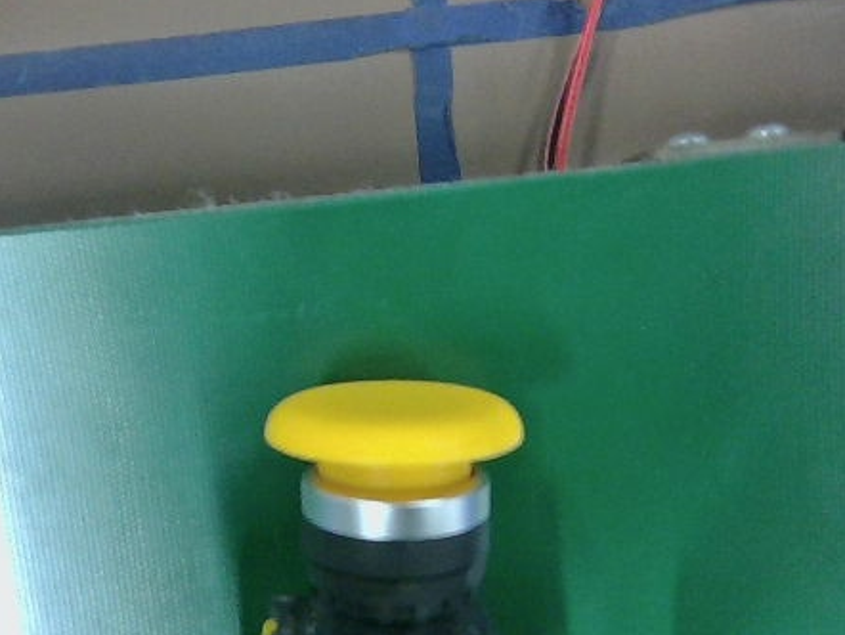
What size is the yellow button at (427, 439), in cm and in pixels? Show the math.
Real size ≈ 4.1 cm
Endpoints: (268, 439), (520, 439)
Size in pixels = 520 - 268 = 252 px
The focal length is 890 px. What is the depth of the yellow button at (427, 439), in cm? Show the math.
Distance from the camera = focal length · real size / size in pixels = 890 · 4.1 / 252 = 14.5 cm
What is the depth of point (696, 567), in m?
0.161
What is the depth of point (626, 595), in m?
0.161
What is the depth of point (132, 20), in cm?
22.0
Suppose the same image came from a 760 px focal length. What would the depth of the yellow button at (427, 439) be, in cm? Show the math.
Distance from the camera = focal length · real size / size in pixels = 760 · 4.1 / 252 = 12.4 cm
